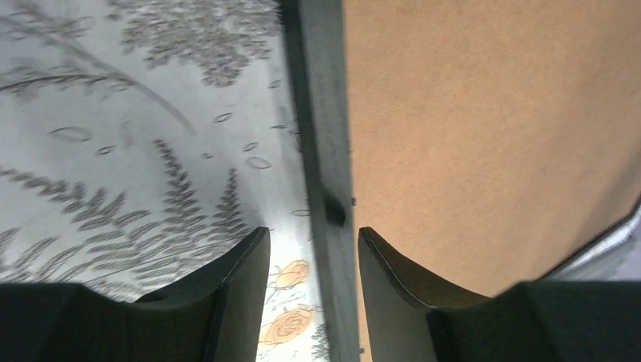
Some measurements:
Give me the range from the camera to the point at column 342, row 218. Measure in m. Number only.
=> 0.165
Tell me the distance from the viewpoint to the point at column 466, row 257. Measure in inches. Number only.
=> 10.3
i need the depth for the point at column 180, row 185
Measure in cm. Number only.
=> 12.1
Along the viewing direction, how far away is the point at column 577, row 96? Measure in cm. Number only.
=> 23.2
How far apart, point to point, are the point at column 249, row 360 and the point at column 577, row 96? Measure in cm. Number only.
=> 26.1
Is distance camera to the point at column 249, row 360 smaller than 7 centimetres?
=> no
